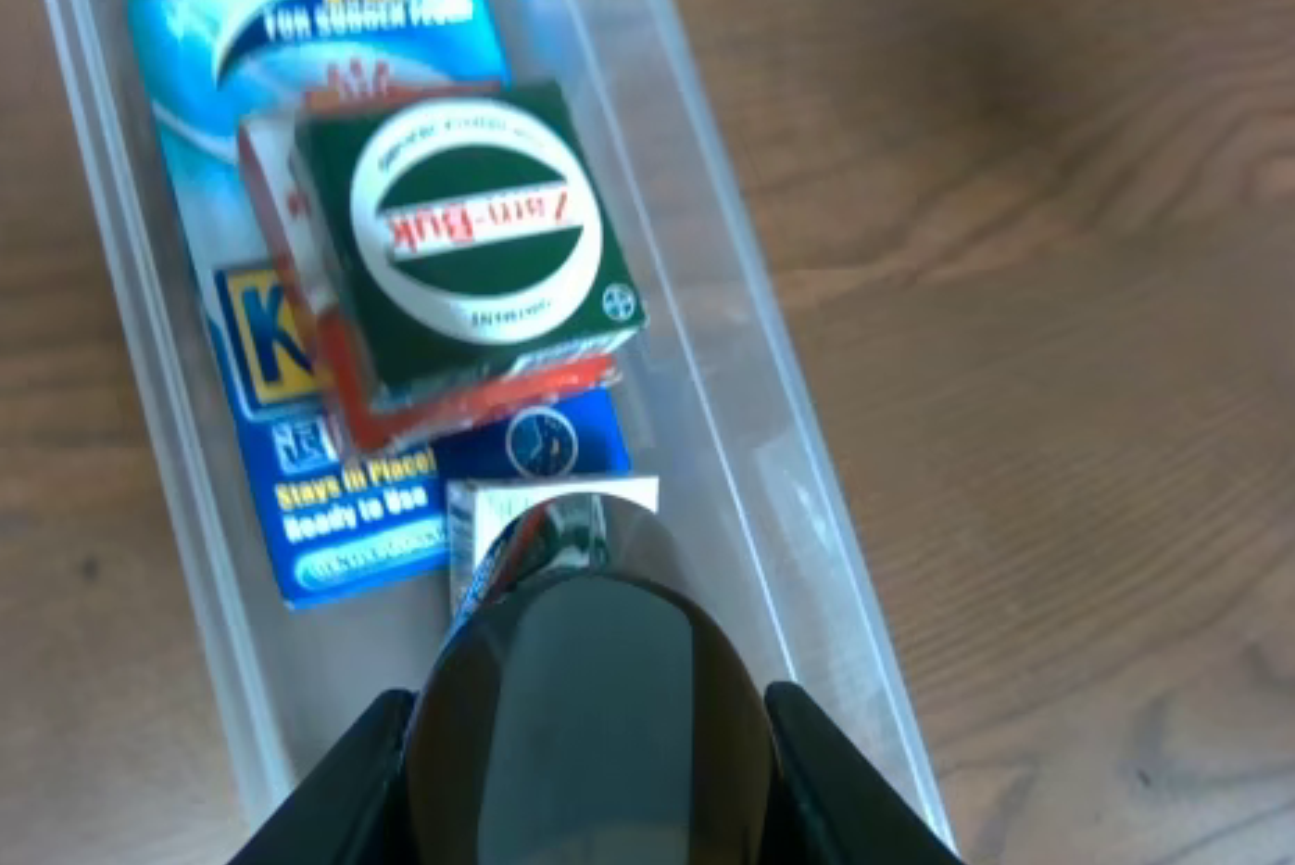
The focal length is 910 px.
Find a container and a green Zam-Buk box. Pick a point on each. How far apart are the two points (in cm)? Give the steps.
Container: pixel (712, 399), depth ≈ 31.1 cm
Green Zam-Buk box: pixel (484, 287), depth ≈ 19.1 cm
Offset across the image ≈ 7.0 cm
Depth offset = 31.1 − 19.1 = 12.0 cm
Total distance = √(offset across the image² + depth offset²) = √(7.0² + 12.0²) = 13.9 cm
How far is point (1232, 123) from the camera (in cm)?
44.0
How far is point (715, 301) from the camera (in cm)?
32.0
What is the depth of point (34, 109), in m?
0.26
